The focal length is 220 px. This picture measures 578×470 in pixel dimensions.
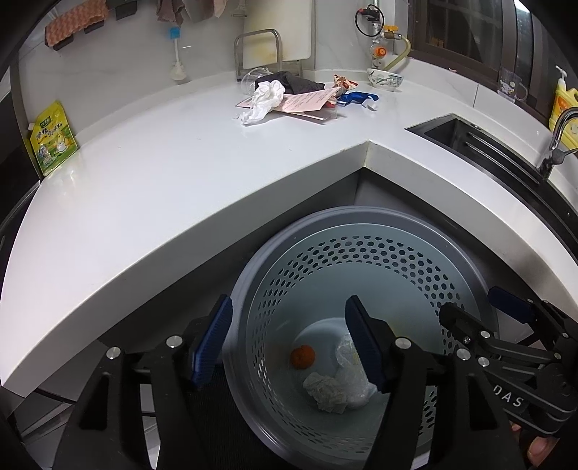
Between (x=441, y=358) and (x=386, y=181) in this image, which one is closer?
(x=441, y=358)

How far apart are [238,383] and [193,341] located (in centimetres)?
8.3

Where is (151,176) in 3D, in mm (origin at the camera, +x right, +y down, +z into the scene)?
(-132, -64, 176)

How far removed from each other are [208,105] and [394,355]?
1.511ft

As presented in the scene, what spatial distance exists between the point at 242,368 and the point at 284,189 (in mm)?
141

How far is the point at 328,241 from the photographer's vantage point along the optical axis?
0.825 feet

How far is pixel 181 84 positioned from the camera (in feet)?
1.543

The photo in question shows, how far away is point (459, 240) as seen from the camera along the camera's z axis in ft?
0.658

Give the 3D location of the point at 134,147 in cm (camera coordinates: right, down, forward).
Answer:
(-22.4, -13.9, 24.2)

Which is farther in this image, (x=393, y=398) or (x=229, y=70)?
(x=229, y=70)

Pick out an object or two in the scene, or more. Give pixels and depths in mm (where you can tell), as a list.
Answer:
- crumpled paper (326, 392): 292 mm
- sink (481, 141)
- grey perforated trash bin (361, 231): 249 mm
- green pouch (52, 142)
- white L-shaped counter (162, 188): 160 mm
- bowl (385, 78): 459 mm

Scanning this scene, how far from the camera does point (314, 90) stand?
0.274 metres

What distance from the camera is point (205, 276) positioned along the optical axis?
7.07 inches

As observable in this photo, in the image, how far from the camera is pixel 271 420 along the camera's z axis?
11.6cm

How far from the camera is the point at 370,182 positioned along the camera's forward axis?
27.1 centimetres

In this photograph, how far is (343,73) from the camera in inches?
20.41

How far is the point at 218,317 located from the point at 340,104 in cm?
36.5

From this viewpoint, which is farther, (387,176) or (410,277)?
(410,277)
